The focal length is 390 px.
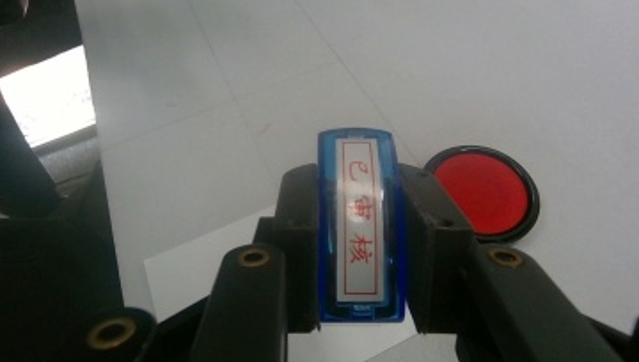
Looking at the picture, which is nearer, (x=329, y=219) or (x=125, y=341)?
(x=125, y=341)

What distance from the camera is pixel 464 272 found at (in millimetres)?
75

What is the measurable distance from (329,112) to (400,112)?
2.06 inches

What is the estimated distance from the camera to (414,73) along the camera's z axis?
0.30 metres

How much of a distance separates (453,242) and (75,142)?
1.47 m

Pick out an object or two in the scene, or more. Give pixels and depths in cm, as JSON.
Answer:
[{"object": "blue stamp", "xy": [359, 224], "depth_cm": 9.0}]

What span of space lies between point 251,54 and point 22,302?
242 millimetres

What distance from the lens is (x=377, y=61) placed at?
31.3cm

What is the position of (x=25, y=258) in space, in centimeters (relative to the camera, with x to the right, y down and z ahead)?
(-21.6, 5.7, 28.3)

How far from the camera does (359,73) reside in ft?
1.01

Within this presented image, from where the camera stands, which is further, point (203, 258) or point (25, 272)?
point (25, 272)

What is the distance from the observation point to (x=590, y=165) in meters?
0.25

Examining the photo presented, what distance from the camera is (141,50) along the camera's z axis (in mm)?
344

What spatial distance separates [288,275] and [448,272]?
0.104ft

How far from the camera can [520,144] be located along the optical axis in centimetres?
25.9

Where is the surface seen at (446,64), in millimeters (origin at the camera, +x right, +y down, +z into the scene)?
(101, -93, 305)

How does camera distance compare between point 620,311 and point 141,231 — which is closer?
point 620,311

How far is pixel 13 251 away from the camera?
0.29 metres
